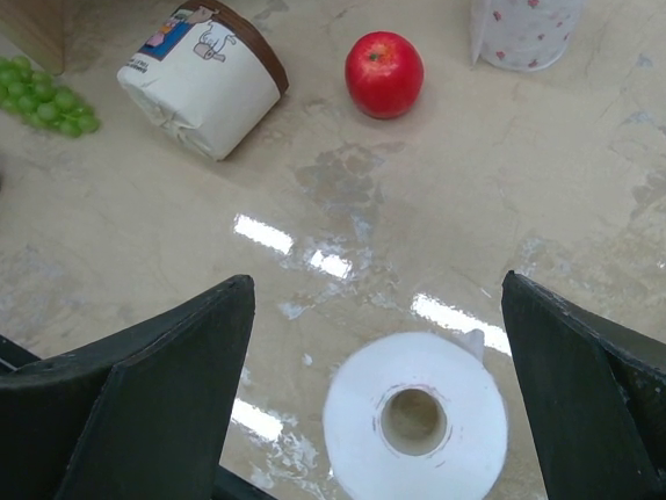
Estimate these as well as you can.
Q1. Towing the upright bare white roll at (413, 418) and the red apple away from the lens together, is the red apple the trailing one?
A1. no

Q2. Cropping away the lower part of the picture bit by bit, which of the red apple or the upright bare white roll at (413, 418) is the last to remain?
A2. the red apple

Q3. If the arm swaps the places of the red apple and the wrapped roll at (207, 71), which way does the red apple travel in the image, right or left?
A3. left

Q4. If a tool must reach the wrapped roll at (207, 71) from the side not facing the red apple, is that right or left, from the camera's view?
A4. left

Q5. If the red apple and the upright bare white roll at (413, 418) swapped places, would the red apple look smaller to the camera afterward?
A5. no

